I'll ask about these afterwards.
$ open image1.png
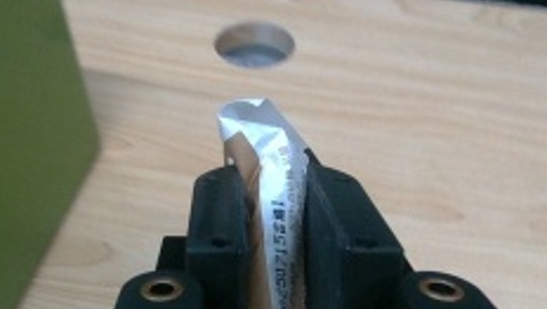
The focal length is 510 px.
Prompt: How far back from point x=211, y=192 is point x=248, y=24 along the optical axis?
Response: About 9.9 inches.

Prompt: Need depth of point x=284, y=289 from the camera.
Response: About 3.7 inches.

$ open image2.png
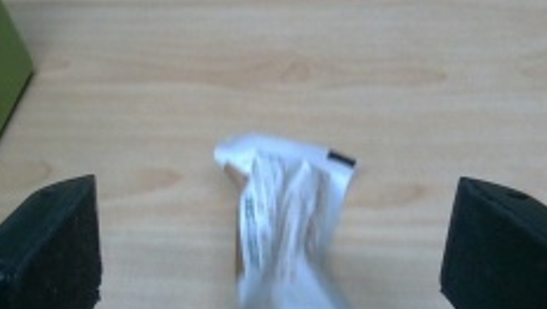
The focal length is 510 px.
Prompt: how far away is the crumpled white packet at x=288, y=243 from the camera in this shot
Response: About 5.7 inches.

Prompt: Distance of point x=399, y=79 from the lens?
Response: About 8.3 inches.

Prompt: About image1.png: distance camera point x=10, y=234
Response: About 7.1 inches.

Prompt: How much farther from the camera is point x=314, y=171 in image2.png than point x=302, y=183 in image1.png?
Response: 2.2 inches.

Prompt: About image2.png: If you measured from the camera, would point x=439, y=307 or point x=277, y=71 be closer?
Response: Point x=439, y=307.

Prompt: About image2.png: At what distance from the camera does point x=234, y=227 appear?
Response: About 6.6 inches.

